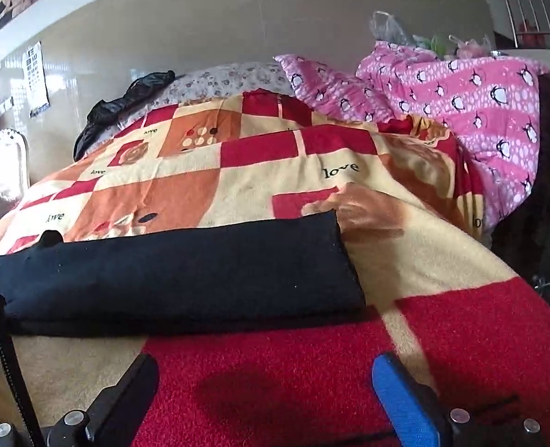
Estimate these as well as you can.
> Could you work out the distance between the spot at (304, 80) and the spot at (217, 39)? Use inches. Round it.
Around 23 inches
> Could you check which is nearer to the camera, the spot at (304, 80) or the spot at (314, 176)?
The spot at (314, 176)
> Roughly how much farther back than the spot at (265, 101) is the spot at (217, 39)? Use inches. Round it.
Around 9 inches
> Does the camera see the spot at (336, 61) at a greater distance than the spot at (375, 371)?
Yes
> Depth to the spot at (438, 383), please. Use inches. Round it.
Around 4 inches
